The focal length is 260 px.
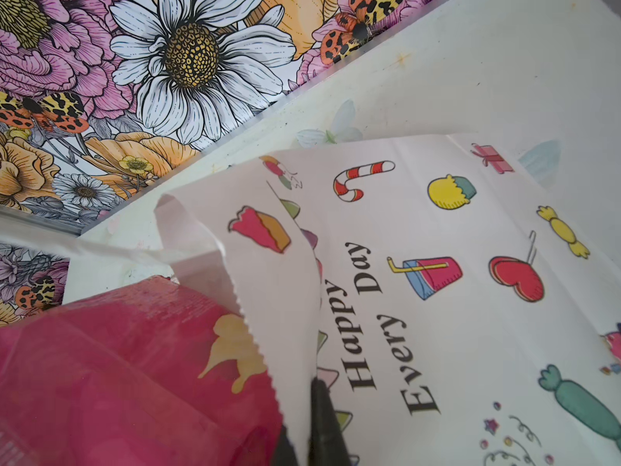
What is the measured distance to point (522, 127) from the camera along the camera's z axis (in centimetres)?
30.3

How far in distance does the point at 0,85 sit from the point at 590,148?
0.793 meters

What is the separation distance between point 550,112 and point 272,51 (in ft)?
1.309

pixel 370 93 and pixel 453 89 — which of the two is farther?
pixel 370 93

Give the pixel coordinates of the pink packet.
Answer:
[105,383]

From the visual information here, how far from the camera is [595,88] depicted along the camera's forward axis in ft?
0.933

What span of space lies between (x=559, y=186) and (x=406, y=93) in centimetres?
21.7

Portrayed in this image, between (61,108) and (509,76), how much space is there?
2.274ft

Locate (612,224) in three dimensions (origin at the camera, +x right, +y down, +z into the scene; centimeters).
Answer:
(27.8, -0.8, 24.3)

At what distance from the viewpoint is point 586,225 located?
25.0 cm

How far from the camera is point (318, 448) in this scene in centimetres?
6.0

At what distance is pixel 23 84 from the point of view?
425mm

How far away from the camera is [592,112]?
279mm

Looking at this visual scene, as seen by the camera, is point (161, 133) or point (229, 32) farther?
point (161, 133)

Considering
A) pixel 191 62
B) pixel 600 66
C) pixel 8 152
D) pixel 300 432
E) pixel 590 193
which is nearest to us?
pixel 300 432

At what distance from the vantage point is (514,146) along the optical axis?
11.83 inches

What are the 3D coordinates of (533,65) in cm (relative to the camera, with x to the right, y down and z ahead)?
(26.2, -18.4, 32.0)

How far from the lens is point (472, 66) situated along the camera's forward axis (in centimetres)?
35.4
